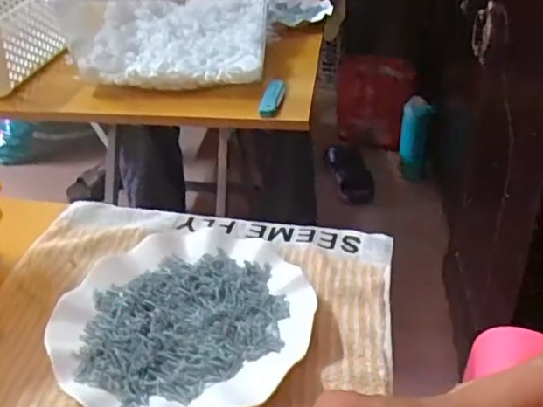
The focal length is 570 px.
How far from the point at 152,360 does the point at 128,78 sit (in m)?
0.496

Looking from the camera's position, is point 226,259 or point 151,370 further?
point 226,259

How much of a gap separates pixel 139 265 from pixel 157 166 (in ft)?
2.434

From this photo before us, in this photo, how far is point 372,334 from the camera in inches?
16.78

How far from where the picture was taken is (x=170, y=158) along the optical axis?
1207 millimetres

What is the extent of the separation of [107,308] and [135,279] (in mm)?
34

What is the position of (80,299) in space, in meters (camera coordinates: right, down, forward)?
(-0.146, 0.072, 0.445)

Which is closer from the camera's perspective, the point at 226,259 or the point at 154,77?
the point at 226,259

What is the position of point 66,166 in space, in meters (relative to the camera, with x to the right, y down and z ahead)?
(-0.574, -0.106, 1.608)

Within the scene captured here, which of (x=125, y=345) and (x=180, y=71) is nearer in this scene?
(x=125, y=345)

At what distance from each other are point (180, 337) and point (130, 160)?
0.800m

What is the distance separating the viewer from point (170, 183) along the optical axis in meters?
1.230

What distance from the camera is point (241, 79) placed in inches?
31.26

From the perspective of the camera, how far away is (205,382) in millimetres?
395

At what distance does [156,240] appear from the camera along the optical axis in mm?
497

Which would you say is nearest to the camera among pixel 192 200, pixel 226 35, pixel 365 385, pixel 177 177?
pixel 365 385

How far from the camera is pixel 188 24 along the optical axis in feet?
2.991

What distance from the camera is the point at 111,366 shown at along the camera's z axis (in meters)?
0.396

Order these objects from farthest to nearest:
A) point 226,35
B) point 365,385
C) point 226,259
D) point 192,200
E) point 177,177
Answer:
point 192,200
point 177,177
point 226,35
point 226,259
point 365,385

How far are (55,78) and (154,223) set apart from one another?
432 millimetres

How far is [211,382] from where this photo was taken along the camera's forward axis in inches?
15.53

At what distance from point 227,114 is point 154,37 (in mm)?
213

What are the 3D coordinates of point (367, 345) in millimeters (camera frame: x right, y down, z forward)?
(69, 102, 420)
